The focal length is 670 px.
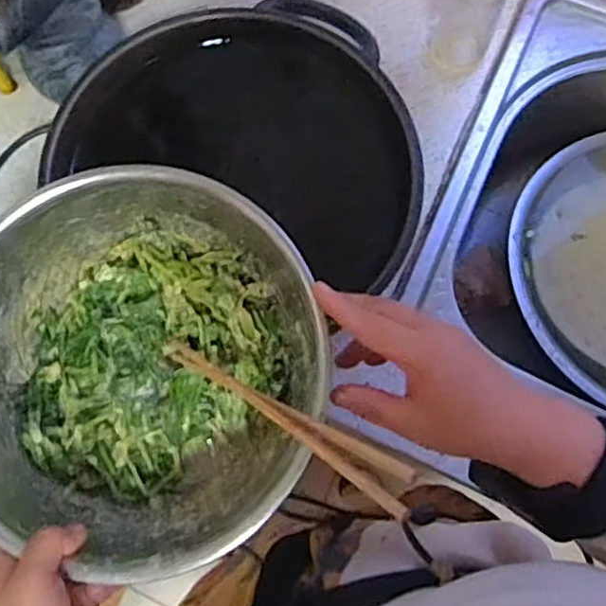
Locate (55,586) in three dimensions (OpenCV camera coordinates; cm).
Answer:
(-13.9, 15.7, 37.8)

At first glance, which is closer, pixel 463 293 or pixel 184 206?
pixel 184 206

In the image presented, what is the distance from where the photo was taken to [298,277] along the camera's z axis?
42.6cm

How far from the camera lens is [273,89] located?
609mm

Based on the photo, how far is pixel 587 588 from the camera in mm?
324

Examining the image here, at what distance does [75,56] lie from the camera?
0.604m

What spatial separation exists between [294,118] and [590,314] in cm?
41.9

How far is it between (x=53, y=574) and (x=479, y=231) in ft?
2.108

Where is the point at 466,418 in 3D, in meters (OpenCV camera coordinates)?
(0.093, 0.065, 0.394)

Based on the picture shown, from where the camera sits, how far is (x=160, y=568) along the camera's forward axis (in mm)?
399

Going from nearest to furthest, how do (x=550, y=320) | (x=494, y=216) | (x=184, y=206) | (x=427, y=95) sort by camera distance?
(x=184, y=206)
(x=427, y=95)
(x=550, y=320)
(x=494, y=216)

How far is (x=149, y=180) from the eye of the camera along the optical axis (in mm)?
439

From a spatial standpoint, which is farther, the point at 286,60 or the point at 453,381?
the point at 286,60

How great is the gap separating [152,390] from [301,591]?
0.164 m

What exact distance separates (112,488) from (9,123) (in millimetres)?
404

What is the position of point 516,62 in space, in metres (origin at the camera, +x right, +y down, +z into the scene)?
(0.220, -0.251, 0.685)

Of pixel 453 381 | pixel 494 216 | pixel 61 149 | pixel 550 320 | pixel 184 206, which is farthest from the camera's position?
pixel 494 216

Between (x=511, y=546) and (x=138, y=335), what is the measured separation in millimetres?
299

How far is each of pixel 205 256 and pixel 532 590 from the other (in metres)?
0.306

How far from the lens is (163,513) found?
477mm

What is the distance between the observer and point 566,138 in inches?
32.53

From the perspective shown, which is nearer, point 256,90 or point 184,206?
point 184,206

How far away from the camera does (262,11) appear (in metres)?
0.597
